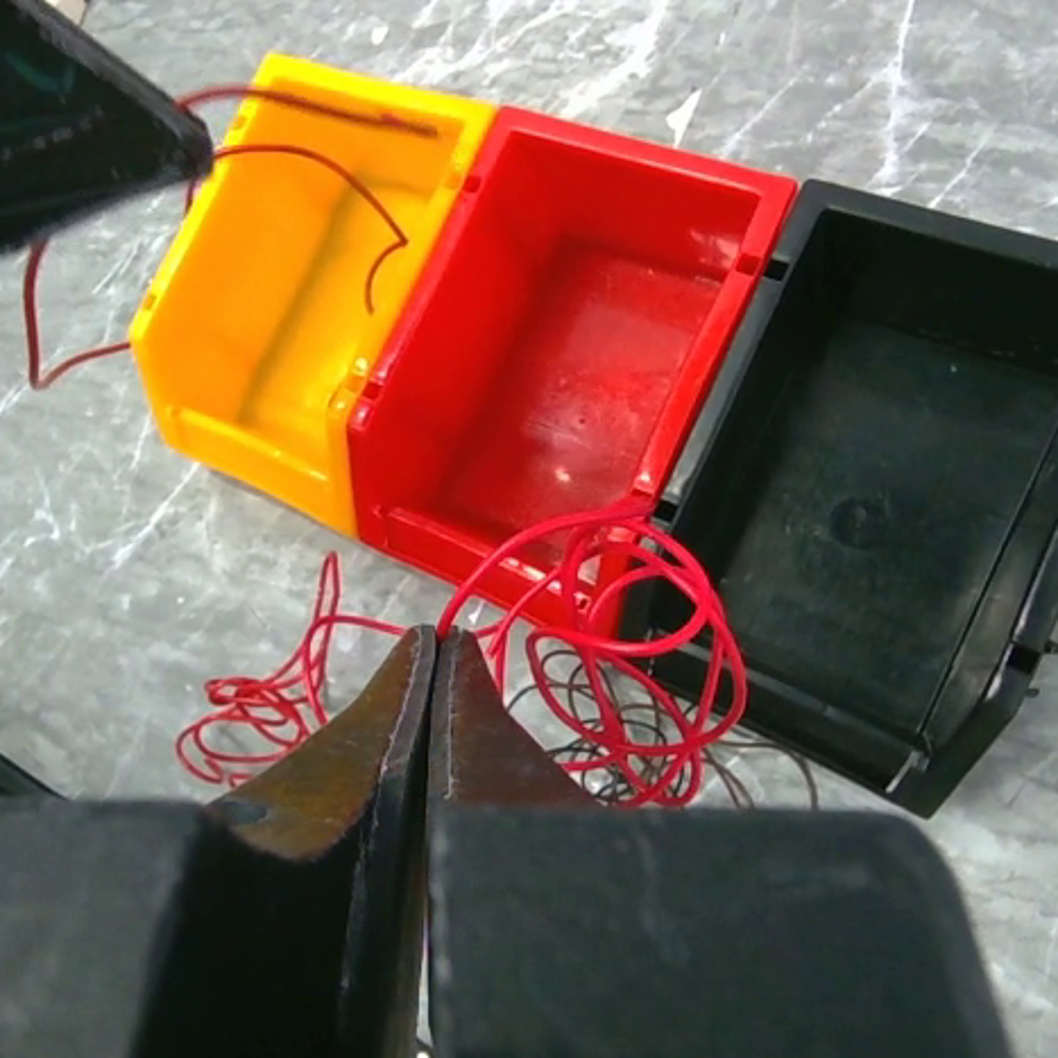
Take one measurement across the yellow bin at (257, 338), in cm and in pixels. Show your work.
Actual size: about 18.2 cm
Edges: (228, 475), (359, 77)
Apparent size = sqrt((359 - 228)^2 + (475 - 77)^2) = 419 px
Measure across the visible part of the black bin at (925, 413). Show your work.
Actual size: about 17.9 cm
Edges: (781, 739), (1009, 232)
Apparent size = sqrt((1009 - 781)^2 + (739 - 232)^2) = 556 px
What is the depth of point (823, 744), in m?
0.30
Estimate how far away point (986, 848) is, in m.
0.31
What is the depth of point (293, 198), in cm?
42.5
